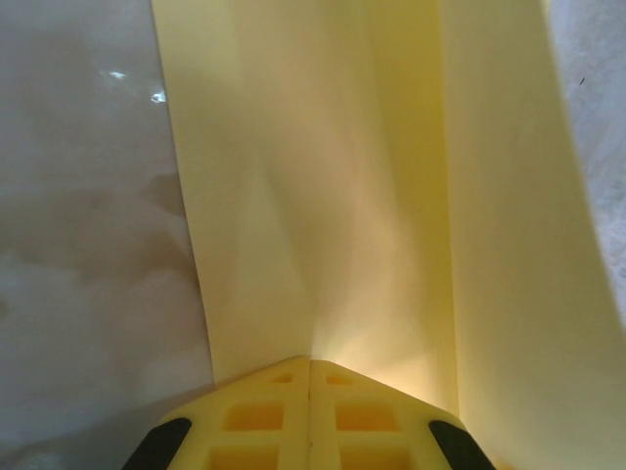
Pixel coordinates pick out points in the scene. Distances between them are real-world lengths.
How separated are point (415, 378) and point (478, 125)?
0.07 meters

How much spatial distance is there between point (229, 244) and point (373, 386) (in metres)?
0.04

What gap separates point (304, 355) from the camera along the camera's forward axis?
8.7 cm

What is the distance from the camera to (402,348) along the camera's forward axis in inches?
4.20

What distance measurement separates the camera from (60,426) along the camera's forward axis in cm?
5.9

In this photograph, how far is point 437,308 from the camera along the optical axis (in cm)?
11.3

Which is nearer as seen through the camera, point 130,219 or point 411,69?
point 130,219

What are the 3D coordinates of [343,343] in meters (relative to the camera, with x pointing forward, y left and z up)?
(0.091, -0.009, -0.025)

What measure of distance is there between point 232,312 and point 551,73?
0.11 m

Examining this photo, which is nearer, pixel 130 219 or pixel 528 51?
pixel 130 219

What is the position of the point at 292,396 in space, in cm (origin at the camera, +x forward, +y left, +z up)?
(7.2, 0.3, -3.0)

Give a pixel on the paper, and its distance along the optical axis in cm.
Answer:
(342, 196), 7.5 cm

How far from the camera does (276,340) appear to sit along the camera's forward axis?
0.08 meters

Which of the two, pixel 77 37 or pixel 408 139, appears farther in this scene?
pixel 408 139

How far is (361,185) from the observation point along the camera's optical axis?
0.08 meters

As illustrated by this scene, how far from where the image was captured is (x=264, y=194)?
63 millimetres

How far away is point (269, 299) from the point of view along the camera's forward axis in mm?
72

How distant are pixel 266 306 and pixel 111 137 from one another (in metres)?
0.04
